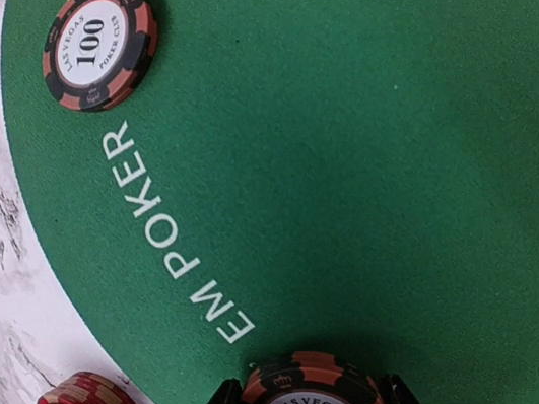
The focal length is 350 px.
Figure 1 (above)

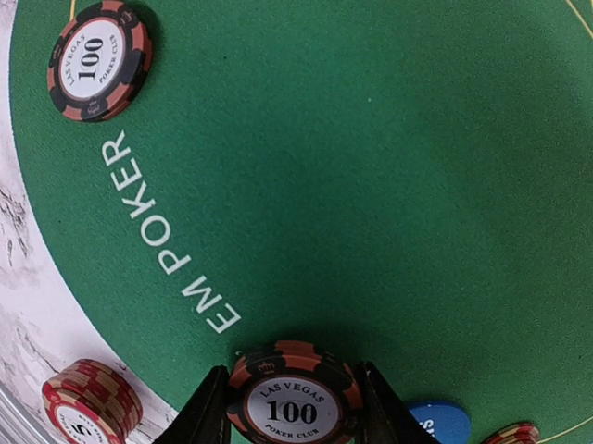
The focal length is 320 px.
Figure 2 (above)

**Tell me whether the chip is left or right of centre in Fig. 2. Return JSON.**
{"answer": "left"}

